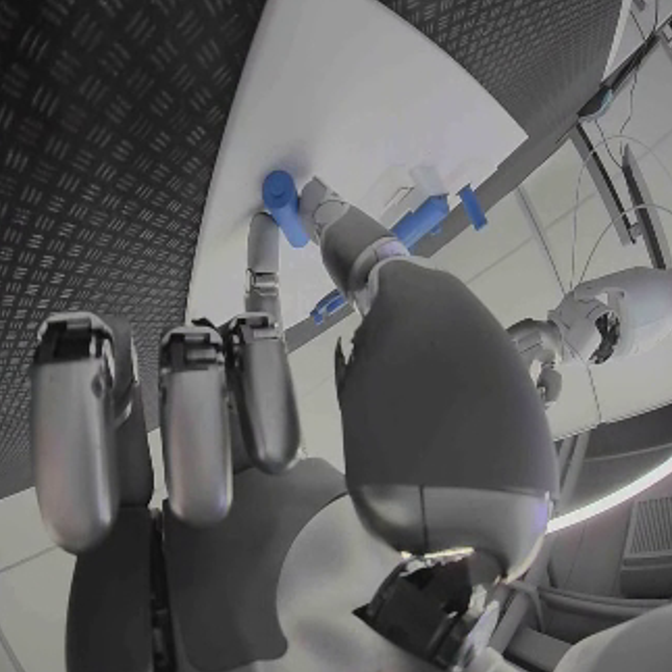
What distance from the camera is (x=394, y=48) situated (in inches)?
3.14

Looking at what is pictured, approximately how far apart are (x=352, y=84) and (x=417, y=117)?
0.060 m

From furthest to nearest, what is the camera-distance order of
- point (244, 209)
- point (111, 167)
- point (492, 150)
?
point (492, 150), point (244, 209), point (111, 167)

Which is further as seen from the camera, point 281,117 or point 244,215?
point 244,215

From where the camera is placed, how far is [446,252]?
1.518 meters

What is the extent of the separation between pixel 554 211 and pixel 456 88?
55.06 inches

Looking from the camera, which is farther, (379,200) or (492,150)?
(492,150)

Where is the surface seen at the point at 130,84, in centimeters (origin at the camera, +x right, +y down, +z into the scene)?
(-4.9, -4.8, 4.4)

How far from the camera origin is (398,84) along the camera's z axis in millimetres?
98

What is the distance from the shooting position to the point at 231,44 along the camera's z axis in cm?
5.3

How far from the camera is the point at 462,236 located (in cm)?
142.0

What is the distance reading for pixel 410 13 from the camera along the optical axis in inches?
2.73

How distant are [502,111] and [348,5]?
0.195 metres

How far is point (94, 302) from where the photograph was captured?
0.102m

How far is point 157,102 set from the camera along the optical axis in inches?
2.08

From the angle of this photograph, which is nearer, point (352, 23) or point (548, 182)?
point (352, 23)

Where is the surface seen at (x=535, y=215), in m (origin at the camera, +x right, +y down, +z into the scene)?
(0.994, -0.441, 1.132)

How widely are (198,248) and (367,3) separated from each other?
0.109 meters

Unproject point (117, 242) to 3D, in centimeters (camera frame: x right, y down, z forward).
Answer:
(-8.5, -2.8, 8.5)

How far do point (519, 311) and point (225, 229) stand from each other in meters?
1.581

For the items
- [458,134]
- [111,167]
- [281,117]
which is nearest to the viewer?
[111,167]

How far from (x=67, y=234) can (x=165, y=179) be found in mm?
39

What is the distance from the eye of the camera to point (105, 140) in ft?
0.165
